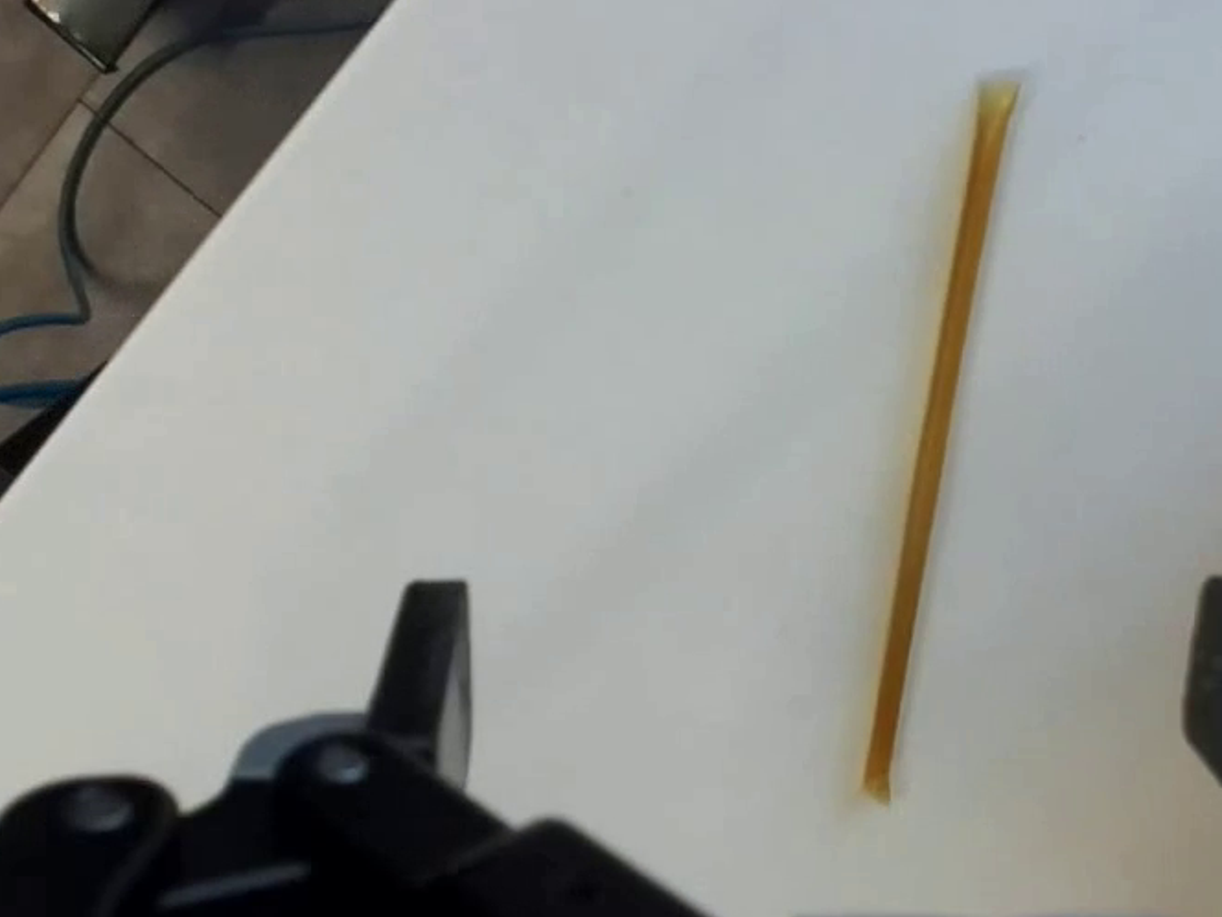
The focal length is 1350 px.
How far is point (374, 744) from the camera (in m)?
0.118
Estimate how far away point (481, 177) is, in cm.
27.6
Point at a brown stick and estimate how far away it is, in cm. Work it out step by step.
Position in the image: (939, 441)
Edge pixels: (870, 796), (1000, 78)
Size in the image = √((1000 - 870)² + (796 - 78)²) = 730 px
True size ≈ 16.6 cm
Depth = focal length × true size / size in the image = 1350 × 16.6 / 730 = 30.7 cm
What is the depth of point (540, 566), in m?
0.305
